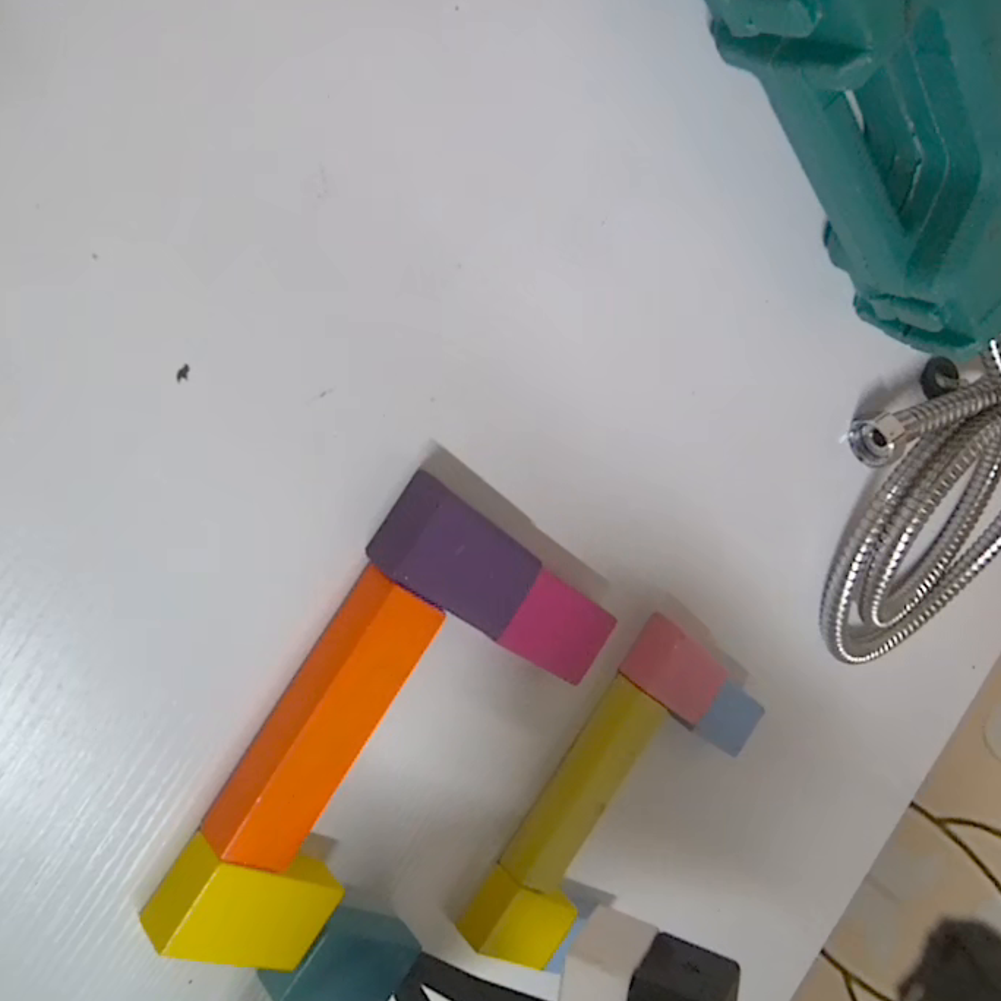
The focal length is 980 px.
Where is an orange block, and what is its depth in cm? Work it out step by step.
Pixel: (378, 635)
Opposite edges: (234, 862), (408, 591)
Span in the image = sqrt((408 - 234)^2 + (862 - 591)^2) = 322 px
Physical span: about 8.8 cm
Depth = focal length * physical span / span in the image = 980 * 8.8 / 322 = 26.8 cm
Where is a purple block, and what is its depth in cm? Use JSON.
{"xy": [436, 545], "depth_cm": 28.6}
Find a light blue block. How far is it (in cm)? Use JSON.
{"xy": [729, 722], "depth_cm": 45.7}
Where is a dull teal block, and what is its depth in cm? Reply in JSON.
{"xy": [359, 959], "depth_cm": 33.7}
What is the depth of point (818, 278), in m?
0.394
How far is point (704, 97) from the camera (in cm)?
30.9
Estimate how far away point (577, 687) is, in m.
0.390
